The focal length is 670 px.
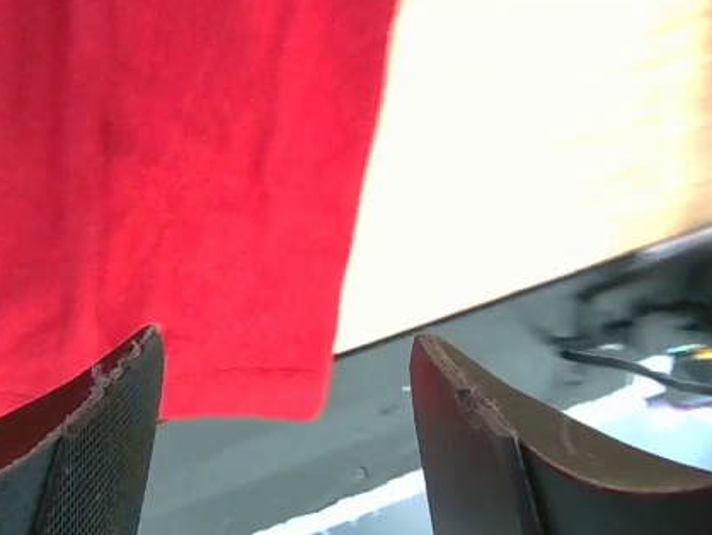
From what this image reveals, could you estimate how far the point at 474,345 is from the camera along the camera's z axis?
1.246 feet

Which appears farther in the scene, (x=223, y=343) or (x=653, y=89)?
(x=653, y=89)

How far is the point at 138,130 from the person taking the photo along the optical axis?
24.8cm

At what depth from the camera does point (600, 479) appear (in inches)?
2.77

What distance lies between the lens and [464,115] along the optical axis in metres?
0.31

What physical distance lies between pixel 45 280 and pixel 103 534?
18.3 centimetres

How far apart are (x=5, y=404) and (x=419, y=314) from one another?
0.20 meters

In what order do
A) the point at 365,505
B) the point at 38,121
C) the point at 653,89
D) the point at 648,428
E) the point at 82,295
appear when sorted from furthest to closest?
the point at 648,428, the point at 365,505, the point at 653,89, the point at 82,295, the point at 38,121

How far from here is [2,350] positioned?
0.27 meters

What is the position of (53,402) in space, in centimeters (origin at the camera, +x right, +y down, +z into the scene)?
(-4.7, 2.1, 10.0)

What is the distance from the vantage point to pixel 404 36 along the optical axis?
0.28 metres

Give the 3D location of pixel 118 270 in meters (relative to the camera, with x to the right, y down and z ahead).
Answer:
(-0.098, 0.001, 0.268)

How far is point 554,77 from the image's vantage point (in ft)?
1.03

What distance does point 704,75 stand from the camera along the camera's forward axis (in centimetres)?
34.9

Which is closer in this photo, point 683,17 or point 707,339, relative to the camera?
point 683,17

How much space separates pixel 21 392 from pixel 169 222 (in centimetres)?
9.9

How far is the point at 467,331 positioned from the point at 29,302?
0.22 m

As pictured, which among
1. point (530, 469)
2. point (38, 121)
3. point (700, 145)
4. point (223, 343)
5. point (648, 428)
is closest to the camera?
point (530, 469)

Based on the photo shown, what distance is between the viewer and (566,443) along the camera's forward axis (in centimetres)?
8.7

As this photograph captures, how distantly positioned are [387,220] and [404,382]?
103mm

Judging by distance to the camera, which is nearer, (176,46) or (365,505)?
(176,46)

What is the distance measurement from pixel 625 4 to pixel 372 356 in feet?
0.68

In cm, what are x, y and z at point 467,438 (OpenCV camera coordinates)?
(1.7, 2.6, 10.5)
